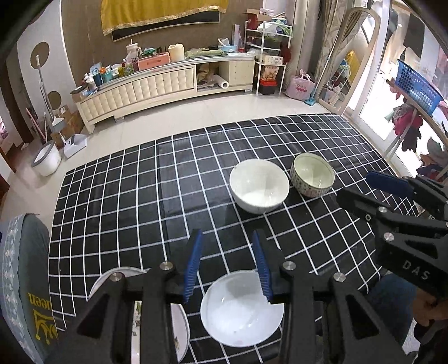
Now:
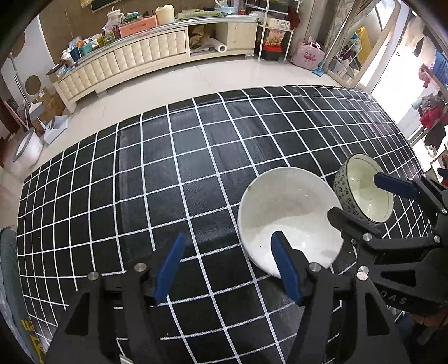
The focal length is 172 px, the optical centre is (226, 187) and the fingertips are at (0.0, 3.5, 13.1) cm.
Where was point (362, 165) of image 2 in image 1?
[311, 160]
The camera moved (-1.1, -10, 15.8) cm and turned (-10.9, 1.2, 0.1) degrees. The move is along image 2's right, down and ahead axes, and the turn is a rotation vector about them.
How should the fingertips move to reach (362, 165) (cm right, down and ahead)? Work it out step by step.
In image 1: (311, 160)
Lens distortion: too large to triangulate
Depth by eye ≈ 19.9 cm
Right of the camera ≈ 20.7 cm
Down from the camera ≈ -3.4 cm
From the fingertips = (right, down, depth) − fingertips = (20.7, -3.4, 19.9) − (0.0, 3.5, 13.1) = (20.7, -6.9, 6.8) cm
Between the fingers? no
